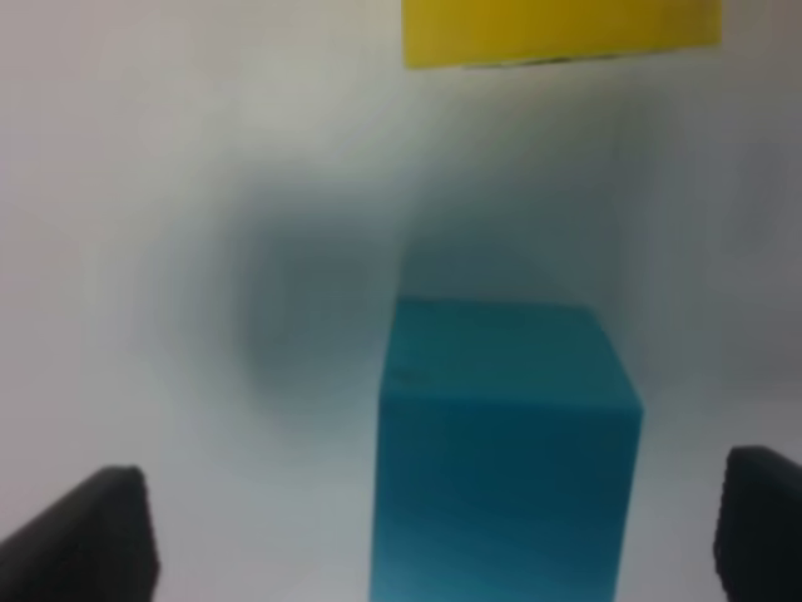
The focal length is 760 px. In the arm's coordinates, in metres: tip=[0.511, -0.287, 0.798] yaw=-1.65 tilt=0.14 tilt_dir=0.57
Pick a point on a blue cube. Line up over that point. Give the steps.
Blue cube: at (501, 439)
Where the gripper would land: (419, 492)
Gap right in the image ≈ 0.012 m
Gap up in the image ≈ 0.011 m
Image right, in the arm's axes = (cos(yaw), sin(yaw)) = (cos(-1.65), sin(-1.65)) = (-0.079, -0.997)
Image up, in the arm's axes = (-sin(yaw), cos(yaw)) = (0.997, -0.079)
Move = gap right · image right + gap up · image up = 0.012 · (-0.079, -0.997) + 0.011 · (0.997, -0.079) = (0.010, -0.013) m
Target = tip + move = (0.511, -0.287) + (0.010, -0.013) = (0.521, -0.300) m
Distance to move = √(0.010² + (-0.013)²) = 0.016 m
Lined up already (within 0.02 m)? 0.016 < 0.02, so yes
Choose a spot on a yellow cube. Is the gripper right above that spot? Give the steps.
Yellow cube: at (562, 26)
Where the gripper would land: (419, 492)
Gap right in the image ≈ 0.018 m
Gap up in the image ≈ 0.070 m
Image right, in the arm's axes = (cos(yaw), sin(yaw)) = (cos(-1.65), sin(-1.65)) = (-0.079, -0.997)
Image up, in the arm's axes = (-sin(yaw), cos(yaw)) = (0.997, -0.079)
Move = gap right · image right + gap up · image up = 0.018 · (-0.079, -0.997) + 0.070 · (0.997, -0.079) = (0.068, -0.023) m
Target = tip + move = (0.511, -0.287) + (0.068, -0.023) = (0.579, -0.310) m
Distance to move = √(0.068² + (-0.023)²) = 0.072 m
Lined up (within 0.02 m)? 0.072 ≥ 0.02, so no
